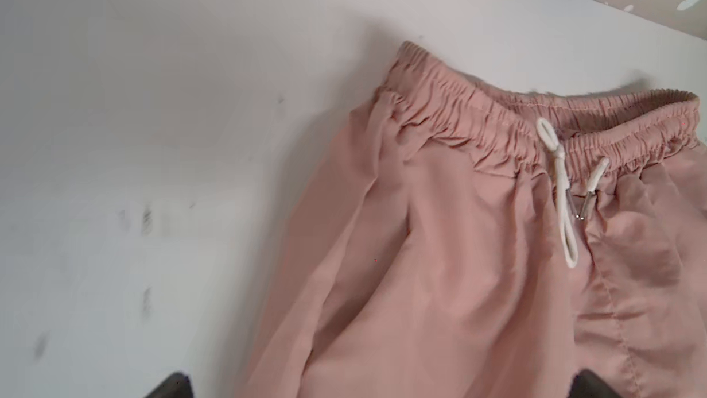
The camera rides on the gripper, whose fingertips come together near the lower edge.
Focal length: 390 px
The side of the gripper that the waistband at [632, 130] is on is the right.
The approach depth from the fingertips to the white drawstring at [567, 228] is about 156 mm.
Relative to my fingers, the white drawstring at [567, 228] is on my right.
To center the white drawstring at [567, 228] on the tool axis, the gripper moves 131 mm right and 65 mm down.
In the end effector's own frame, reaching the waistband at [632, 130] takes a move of 208 mm right, 27 mm down and 230 mm forward.
